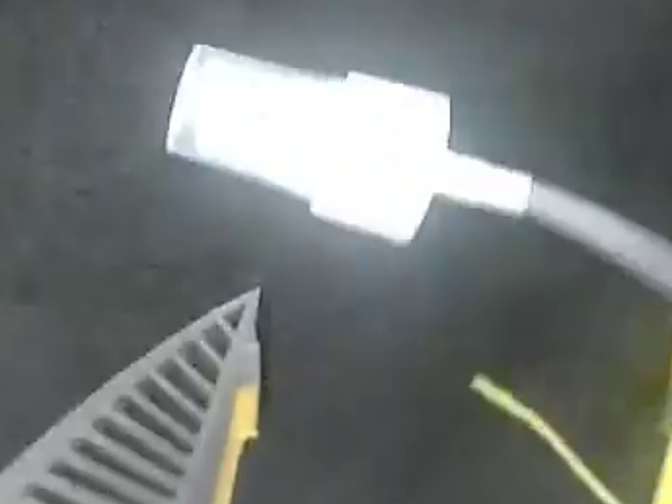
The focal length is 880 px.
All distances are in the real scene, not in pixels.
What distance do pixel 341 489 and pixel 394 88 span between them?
3.60 inches

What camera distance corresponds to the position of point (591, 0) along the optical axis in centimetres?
13.7

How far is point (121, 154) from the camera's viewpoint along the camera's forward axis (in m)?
0.15

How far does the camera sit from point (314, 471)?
0.19m

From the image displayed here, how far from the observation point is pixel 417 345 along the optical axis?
17.3cm

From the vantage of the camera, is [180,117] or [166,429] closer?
[166,429]

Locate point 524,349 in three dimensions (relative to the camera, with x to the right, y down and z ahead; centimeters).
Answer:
(3.7, 1.9, 17.3)

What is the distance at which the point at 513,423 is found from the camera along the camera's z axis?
0.18 meters

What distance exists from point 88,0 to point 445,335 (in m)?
0.09

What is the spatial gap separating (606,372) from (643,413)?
0.044 ft

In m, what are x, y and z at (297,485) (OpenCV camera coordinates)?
(-0.008, 0.050, 0.193)

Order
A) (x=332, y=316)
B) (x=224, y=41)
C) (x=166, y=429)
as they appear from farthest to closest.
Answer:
1. (x=332, y=316)
2. (x=224, y=41)
3. (x=166, y=429)

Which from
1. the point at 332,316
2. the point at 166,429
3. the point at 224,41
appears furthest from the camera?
the point at 332,316

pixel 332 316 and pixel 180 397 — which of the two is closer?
pixel 180 397

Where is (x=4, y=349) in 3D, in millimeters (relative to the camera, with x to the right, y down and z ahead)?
(-64, 19, 175)

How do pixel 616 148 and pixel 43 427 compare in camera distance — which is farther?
pixel 43 427

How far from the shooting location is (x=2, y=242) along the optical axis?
0.534ft

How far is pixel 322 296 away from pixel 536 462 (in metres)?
0.06

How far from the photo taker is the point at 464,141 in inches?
5.90

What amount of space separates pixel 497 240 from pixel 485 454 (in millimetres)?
52

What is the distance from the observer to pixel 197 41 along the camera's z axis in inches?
5.59

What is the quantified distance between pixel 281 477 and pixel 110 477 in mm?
100

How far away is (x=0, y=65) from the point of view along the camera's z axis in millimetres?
145
